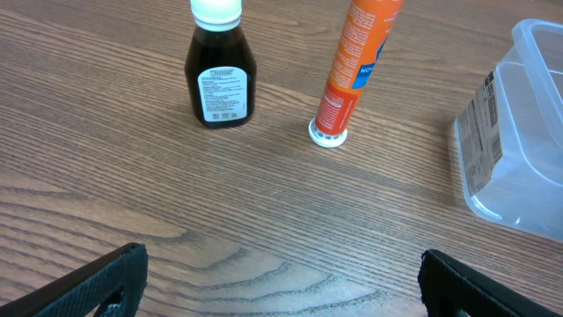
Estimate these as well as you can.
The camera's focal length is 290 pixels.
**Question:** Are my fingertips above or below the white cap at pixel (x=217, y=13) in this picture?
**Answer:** below

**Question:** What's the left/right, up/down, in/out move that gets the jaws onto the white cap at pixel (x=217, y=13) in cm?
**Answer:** 3.8 to the left, then 7.6 up, then 11.6 forward

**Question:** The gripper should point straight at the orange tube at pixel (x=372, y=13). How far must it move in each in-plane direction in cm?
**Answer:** 4.9 to the right, then 7.5 up

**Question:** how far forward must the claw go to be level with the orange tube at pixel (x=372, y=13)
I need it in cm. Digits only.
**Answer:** 10.1

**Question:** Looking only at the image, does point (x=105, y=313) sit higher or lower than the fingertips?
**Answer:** lower

